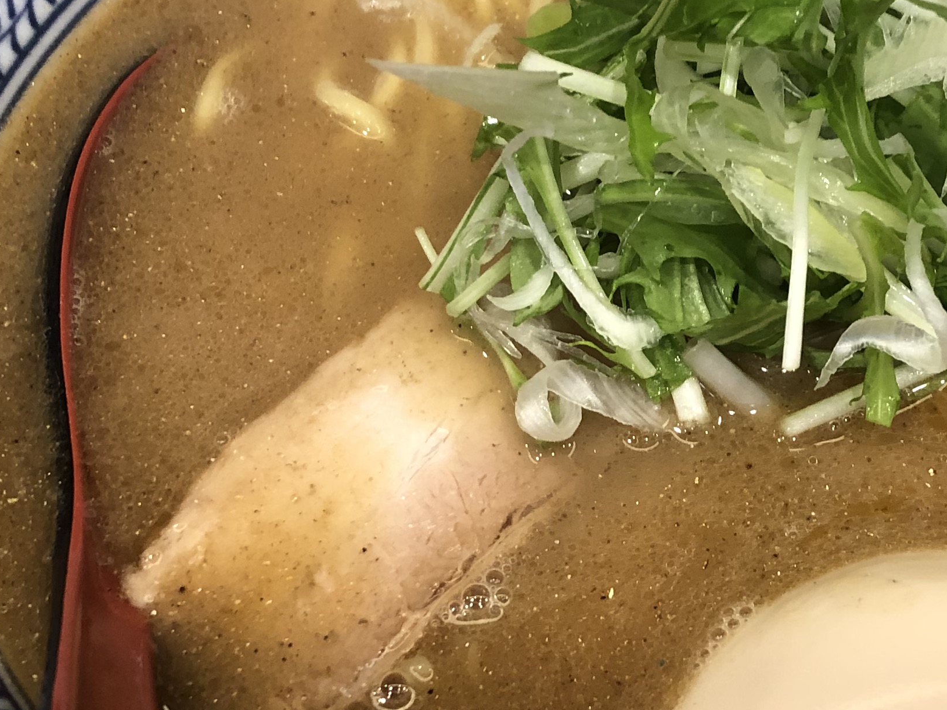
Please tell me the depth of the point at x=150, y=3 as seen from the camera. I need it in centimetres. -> 26.0
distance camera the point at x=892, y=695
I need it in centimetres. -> 20.5
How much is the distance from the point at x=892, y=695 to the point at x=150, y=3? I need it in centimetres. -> 14.0
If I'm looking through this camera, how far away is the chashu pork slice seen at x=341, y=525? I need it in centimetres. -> 22.4
